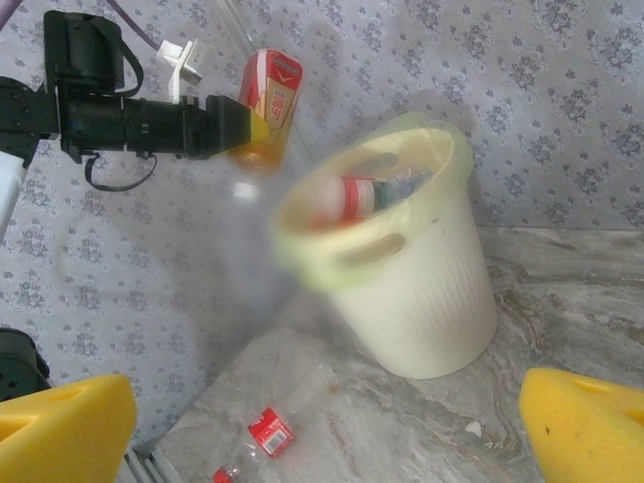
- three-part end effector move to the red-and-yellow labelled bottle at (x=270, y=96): 6.3 cm left, 3.0 cm up and 42.9 cm forward
